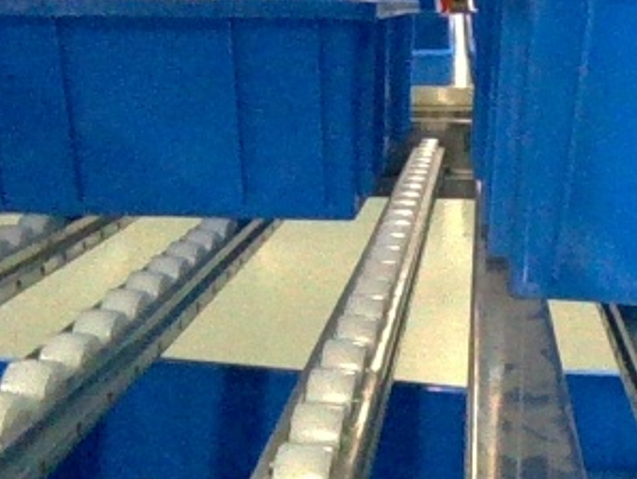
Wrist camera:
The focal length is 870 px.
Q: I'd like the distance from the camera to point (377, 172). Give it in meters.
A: Roughly 0.795 m.
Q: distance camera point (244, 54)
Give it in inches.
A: Somewhere near 26.6 in.
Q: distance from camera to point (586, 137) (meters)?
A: Its depth is about 0.396 m.
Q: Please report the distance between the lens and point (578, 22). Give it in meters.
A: About 0.380 m from the camera.
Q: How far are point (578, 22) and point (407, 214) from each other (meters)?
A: The distance is about 0.355 m.
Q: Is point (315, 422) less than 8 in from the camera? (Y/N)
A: N
